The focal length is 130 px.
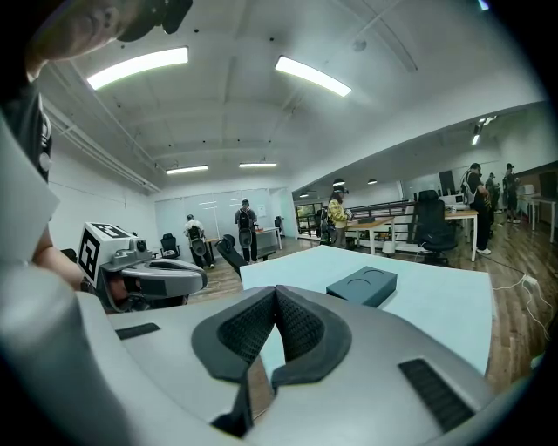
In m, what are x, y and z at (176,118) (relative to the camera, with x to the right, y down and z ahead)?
(-2.396, -2.454, 2.213)

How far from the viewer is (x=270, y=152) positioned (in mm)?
4685

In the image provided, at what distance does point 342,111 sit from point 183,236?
6.242m

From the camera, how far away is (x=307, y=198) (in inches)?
244.73

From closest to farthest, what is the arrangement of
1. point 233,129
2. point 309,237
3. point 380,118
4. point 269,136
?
point 380,118 → point 233,129 → point 269,136 → point 309,237

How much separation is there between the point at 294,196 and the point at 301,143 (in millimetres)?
2352

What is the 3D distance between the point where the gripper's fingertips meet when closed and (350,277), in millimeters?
492

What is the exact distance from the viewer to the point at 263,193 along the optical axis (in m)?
5.365

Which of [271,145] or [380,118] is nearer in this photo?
[380,118]

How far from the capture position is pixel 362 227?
1.893m

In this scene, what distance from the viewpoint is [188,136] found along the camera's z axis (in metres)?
2.936

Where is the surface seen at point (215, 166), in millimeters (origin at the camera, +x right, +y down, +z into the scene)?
(-2400, -2149, 4719)

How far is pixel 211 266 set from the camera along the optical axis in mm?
3481

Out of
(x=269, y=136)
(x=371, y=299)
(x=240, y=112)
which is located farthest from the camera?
(x=269, y=136)

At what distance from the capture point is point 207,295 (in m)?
2.023

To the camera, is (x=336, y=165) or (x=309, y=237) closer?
(x=336, y=165)

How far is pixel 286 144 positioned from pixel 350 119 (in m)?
2.356

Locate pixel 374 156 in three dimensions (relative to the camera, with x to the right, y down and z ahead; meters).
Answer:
(2.241, -1.489, 2.436)

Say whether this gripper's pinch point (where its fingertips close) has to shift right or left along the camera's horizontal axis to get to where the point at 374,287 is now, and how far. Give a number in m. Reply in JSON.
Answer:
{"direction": "right", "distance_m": 0.334}

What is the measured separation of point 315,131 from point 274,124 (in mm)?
1347

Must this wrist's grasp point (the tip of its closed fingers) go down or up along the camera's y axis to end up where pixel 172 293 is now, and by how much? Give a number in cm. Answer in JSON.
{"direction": "down", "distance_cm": 1.9}

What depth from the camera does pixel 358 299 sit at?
327 millimetres

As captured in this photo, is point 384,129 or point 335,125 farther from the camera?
point 335,125

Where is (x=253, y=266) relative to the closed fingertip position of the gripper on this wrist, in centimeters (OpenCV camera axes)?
(-17.9, 30.4, 90.0)

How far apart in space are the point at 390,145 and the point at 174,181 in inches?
255.08

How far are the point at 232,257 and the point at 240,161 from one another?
464.2 cm

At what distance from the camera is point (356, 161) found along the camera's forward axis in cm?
277.2
